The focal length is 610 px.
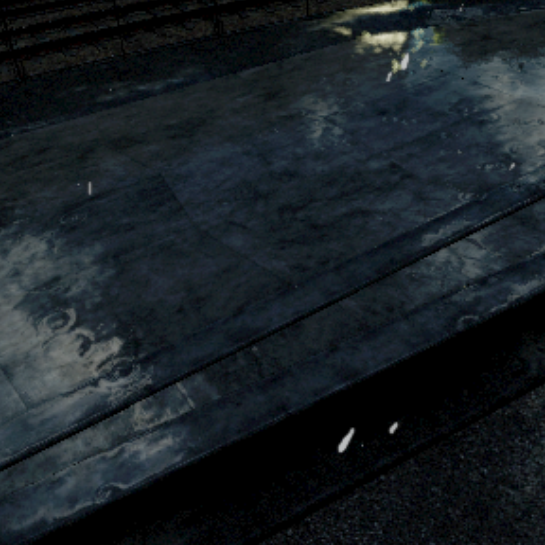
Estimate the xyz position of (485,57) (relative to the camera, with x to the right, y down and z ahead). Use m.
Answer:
(2.98, -3.07, 8.55)

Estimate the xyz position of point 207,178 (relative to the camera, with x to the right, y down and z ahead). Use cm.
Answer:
(-67, -98, 604)

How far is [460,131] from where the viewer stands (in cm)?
652

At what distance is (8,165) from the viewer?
22.1ft

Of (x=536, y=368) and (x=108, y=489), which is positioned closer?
(x=108, y=489)

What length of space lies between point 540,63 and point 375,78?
2.15m

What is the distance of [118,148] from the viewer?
6.89 m

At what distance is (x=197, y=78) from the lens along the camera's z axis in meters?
9.55

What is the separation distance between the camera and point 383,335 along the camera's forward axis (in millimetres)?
3975

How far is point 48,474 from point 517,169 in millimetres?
4691

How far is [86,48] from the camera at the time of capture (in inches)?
445

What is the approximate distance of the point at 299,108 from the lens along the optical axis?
748 cm

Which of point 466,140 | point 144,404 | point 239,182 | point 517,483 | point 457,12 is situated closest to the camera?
point 517,483

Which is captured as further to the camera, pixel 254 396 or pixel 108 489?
pixel 254 396

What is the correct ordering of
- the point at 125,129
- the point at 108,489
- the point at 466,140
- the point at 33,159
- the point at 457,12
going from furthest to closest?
the point at 457,12 → the point at 125,129 → the point at 33,159 → the point at 466,140 → the point at 108,489

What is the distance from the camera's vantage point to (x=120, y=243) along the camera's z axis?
16.9 ft

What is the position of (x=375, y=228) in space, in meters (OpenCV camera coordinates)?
(0.83, -0.40, 5.06)

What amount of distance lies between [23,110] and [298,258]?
6.24 m

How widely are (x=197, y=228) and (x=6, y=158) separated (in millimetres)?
3187

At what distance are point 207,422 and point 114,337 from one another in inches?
41.2

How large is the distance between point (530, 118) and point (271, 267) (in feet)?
12.4

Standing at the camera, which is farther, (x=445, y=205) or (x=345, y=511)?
(x=445, y=205)

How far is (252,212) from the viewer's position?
541 centimetres
